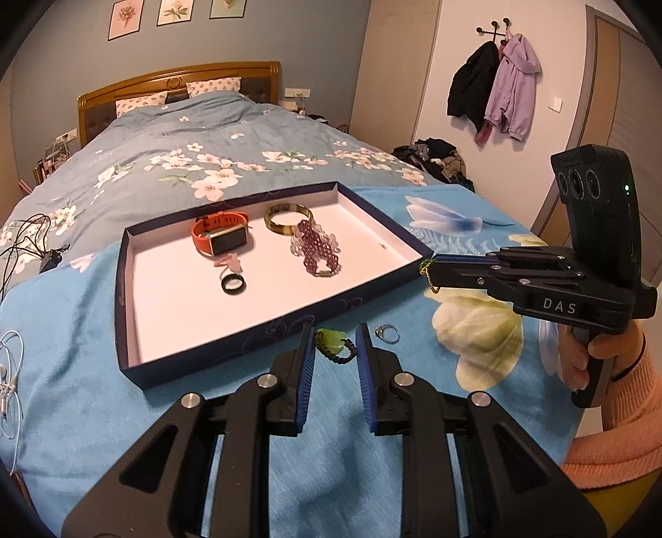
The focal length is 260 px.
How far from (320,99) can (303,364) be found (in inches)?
104.28

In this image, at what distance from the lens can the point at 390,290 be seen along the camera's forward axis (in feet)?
0.812

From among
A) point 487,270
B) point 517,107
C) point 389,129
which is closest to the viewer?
point 487,270

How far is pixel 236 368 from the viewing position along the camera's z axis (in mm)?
164

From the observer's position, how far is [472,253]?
0.327 meters

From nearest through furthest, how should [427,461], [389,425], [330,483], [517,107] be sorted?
[427,461] → [389,425] → [330,483] → [517,107]

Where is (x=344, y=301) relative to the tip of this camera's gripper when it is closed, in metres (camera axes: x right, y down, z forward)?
(0.008, -0.006, 0.075)

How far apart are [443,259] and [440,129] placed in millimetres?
1904

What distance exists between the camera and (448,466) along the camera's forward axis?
1.63 inches

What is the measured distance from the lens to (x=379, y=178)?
2.360ft

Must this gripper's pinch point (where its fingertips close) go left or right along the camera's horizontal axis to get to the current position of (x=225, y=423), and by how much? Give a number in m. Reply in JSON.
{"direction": "left", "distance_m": 0.034}

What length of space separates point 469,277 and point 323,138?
1068mm

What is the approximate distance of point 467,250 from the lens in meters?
0.331

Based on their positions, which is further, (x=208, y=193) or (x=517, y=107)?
(x=517, y=107)

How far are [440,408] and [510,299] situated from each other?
0.094 m

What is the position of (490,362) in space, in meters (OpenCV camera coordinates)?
(0.145, 0.089, 0.192)

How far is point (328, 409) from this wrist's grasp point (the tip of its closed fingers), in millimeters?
66

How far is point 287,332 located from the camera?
18.7 cm

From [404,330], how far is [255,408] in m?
0.172

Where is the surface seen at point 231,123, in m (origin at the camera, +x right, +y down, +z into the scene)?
(-0.595, -0.829, 1.221)

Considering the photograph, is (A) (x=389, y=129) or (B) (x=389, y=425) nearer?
(B) (x=389, y=425)

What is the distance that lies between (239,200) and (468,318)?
0.294m

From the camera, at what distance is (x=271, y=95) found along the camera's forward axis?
5.867 feet

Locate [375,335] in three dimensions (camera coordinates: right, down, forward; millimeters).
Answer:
(35, 57, 206)

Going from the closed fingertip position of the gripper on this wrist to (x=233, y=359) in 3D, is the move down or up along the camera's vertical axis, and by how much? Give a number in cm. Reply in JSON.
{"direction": "down", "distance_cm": 3.4}

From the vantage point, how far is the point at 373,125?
7.141ft

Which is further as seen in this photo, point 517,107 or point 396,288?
point 517,107
